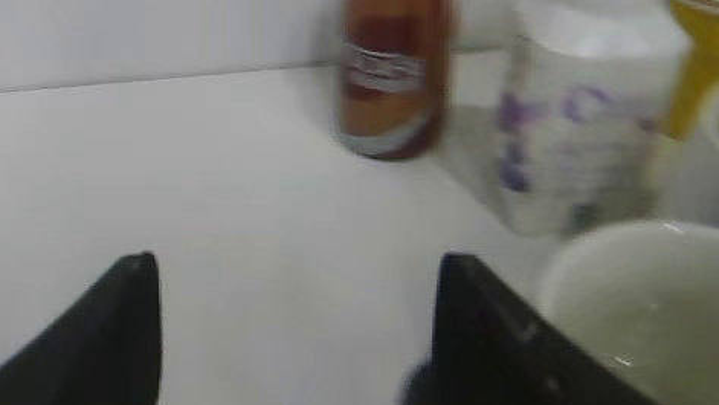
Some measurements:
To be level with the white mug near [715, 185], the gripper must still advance 11.6 cm.
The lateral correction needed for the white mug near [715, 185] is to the right.
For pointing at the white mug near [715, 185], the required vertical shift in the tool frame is down.
